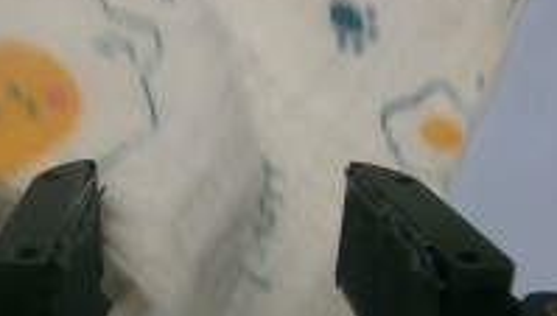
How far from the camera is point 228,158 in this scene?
0.124 metres

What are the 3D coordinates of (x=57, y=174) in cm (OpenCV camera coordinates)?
(-3.7, 0.3, 9.7)

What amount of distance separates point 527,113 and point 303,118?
6.8cm

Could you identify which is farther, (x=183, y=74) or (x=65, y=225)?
(x=183, y=74)

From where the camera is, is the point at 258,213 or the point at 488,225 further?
the point at 488,225

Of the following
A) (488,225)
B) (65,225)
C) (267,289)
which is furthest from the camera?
(488,225)

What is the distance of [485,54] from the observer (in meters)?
0.186

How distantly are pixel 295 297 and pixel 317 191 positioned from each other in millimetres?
28

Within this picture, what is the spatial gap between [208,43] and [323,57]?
0.032 metres

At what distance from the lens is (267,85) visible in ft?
0.502

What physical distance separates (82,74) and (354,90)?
0.068m

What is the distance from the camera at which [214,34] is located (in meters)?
0.153

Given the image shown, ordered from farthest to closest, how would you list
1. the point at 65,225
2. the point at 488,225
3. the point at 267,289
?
the point at 488,225, the point at 267,289, the point at 65,225

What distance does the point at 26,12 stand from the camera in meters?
0.137

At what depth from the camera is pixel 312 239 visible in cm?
13.0

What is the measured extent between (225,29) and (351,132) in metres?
0.041

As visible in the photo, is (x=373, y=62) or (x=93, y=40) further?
(x=373, y=62)

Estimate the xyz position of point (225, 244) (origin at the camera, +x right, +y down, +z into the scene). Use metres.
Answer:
(-0.010, 0.016, 0.113)

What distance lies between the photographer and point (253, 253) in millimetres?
123

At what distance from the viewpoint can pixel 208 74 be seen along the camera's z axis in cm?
14.1

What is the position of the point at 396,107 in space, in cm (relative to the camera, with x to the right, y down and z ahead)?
(2.9, -1.2, 16.2)

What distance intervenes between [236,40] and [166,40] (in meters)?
0.021

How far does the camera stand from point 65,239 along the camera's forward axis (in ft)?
0.256
